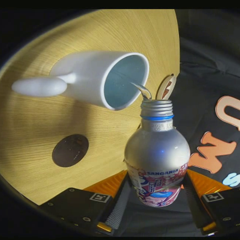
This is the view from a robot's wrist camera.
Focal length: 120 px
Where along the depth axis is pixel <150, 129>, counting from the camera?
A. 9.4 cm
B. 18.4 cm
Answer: A
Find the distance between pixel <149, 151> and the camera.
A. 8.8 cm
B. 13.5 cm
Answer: A
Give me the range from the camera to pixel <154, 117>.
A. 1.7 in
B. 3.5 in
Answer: B
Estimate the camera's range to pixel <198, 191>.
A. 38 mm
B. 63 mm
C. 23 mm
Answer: B
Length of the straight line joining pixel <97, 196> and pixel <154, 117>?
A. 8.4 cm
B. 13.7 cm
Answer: A
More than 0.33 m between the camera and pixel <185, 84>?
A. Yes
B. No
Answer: A
